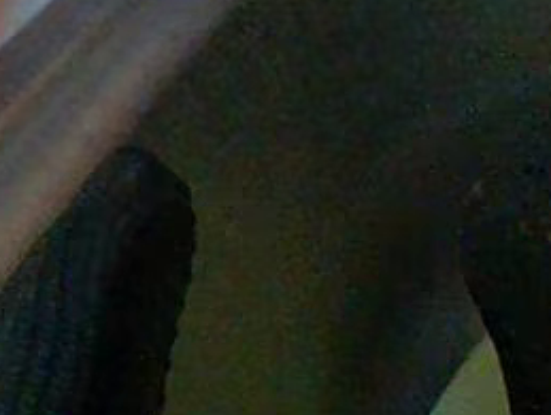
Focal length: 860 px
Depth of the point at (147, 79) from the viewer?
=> 15.0 cm
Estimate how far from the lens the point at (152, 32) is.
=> 15.8 cm
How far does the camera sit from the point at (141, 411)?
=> 7.5 cm
